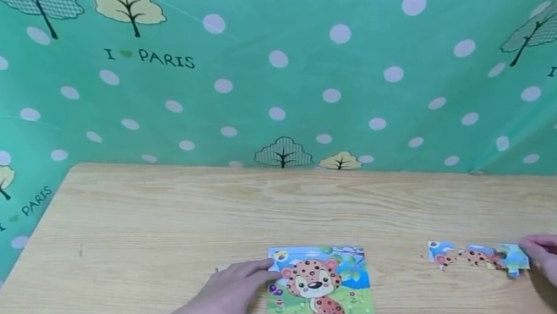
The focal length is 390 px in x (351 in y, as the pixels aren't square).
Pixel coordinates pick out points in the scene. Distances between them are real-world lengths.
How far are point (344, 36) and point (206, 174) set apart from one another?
373 mm

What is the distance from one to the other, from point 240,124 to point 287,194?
15.8 centimetres

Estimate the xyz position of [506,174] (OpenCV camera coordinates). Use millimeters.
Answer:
(425, 36, 723)

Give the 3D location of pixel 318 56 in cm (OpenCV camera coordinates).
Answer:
(5.3, -14.6, 53.2)

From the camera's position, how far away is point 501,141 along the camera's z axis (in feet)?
2.167

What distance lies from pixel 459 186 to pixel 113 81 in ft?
1.984

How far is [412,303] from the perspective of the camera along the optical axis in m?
0.534

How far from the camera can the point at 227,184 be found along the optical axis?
2.330 ft

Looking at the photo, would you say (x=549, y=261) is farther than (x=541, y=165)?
No

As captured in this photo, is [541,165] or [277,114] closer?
[277,114]

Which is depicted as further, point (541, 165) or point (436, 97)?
point (541, 165)

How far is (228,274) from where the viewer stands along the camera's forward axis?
1.700 feet

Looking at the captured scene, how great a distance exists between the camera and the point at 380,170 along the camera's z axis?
2.395 ft

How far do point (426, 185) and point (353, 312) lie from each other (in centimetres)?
31.0

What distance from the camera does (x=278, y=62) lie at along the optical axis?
0.543 metres

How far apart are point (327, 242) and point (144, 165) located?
377 millimetres

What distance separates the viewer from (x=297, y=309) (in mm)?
525

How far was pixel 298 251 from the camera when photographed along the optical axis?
1.954 feet

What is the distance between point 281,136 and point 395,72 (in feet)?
0.693

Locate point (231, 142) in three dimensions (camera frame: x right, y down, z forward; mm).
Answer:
(-79, -27, 674)

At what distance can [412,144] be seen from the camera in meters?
0.667
